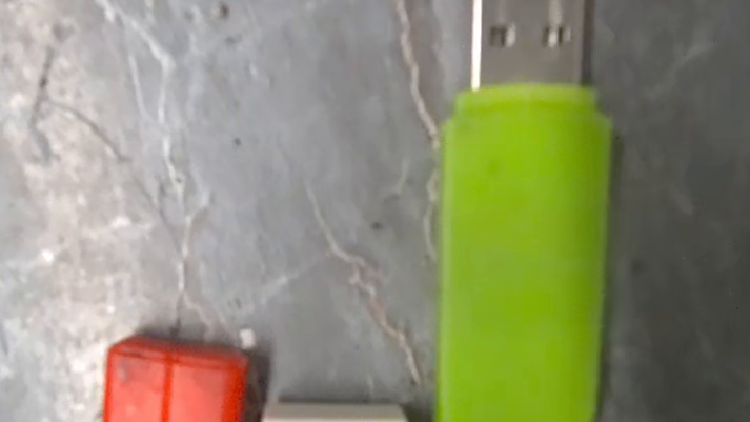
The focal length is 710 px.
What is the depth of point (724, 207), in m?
0.09
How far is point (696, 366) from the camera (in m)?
0.09
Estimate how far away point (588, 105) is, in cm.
7.8
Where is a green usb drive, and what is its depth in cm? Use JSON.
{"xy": [529, 131], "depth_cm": 7.7}
